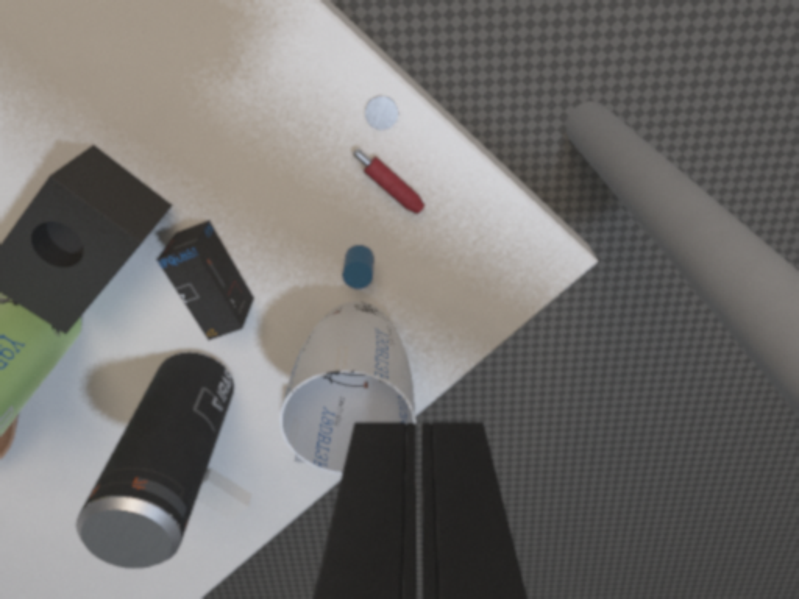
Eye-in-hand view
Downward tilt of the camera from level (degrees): 60
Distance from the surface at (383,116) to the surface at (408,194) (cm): 4.5
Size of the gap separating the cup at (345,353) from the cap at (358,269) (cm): 1.4
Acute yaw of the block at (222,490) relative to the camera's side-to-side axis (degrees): 46
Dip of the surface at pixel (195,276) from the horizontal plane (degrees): 0
